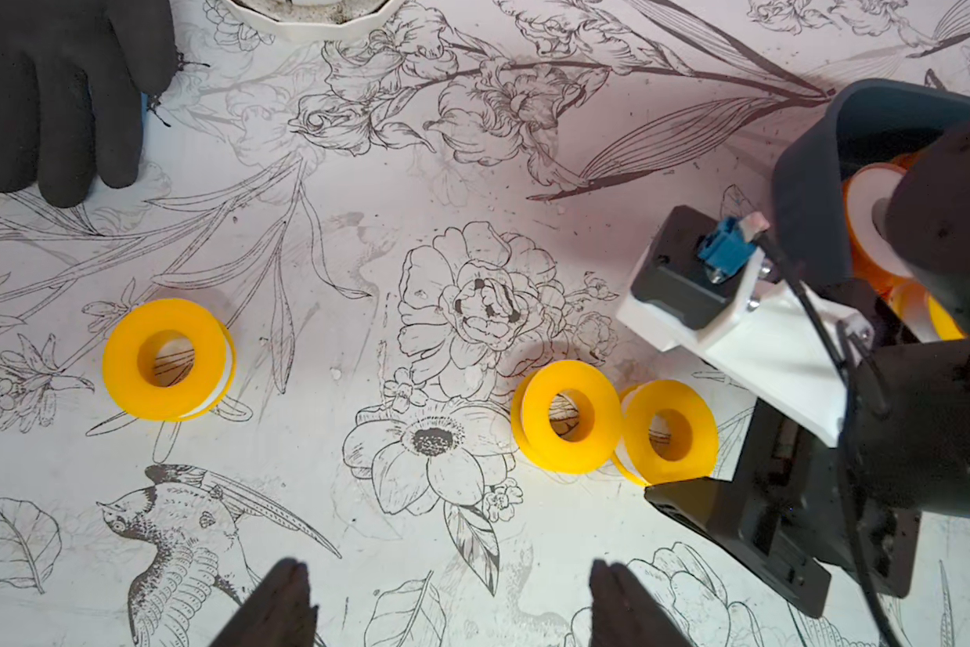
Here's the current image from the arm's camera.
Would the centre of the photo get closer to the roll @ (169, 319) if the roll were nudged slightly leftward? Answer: no
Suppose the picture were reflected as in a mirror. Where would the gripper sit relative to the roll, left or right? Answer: left
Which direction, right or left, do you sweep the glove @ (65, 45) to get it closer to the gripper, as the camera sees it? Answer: right
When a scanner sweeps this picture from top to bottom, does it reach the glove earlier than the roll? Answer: yes
